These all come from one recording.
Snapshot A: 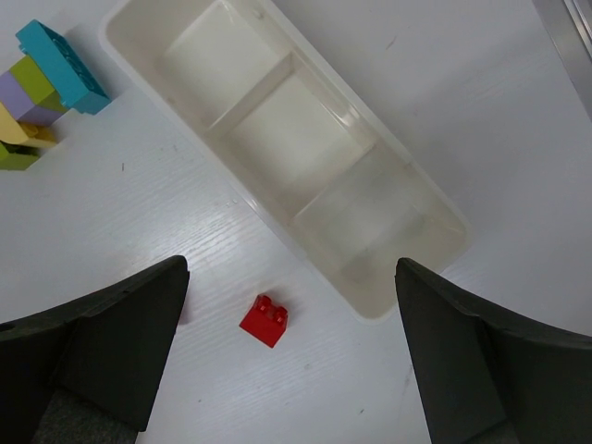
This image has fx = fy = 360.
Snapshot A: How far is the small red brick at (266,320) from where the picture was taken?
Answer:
0.276 m
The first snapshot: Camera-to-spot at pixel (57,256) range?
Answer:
0.305 m
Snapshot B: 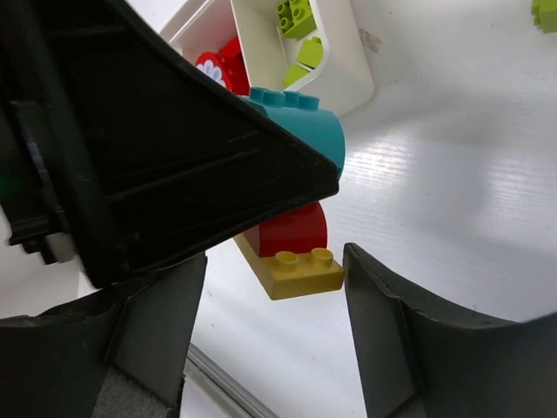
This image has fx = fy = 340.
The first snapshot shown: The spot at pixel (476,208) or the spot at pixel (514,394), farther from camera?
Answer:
the spot at pixel (476,208)
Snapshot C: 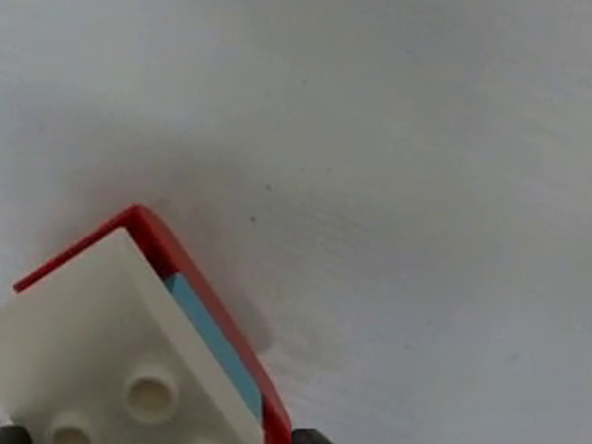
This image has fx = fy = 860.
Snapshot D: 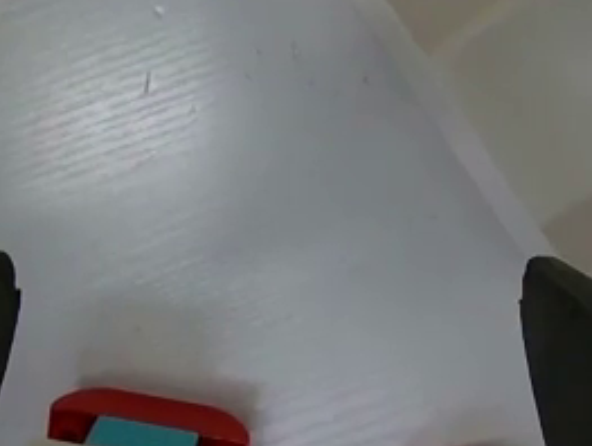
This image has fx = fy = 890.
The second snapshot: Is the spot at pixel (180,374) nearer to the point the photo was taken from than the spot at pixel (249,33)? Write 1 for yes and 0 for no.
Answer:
1
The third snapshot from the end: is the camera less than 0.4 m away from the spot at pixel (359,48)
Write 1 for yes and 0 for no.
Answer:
1
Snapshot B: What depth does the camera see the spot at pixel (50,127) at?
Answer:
0.075 m
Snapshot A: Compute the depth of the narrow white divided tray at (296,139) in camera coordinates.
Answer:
0.290 m
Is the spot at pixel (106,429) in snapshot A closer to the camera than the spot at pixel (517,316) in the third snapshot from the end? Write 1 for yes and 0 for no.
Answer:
1
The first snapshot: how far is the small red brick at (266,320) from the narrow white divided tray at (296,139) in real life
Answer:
0.143 m
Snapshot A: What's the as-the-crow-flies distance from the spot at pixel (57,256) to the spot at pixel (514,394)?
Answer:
0.345 m
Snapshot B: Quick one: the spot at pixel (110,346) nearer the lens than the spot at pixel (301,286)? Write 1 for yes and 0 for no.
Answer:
1
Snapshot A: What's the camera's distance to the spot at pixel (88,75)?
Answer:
0.282 m
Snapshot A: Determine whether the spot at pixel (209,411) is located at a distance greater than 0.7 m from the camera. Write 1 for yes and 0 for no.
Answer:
0
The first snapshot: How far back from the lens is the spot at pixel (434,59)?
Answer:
0.287 m
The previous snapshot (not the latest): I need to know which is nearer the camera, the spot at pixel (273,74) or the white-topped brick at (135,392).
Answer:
the white-topped brick at (135,392)
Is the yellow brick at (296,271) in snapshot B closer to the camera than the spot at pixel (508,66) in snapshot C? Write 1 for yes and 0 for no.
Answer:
1
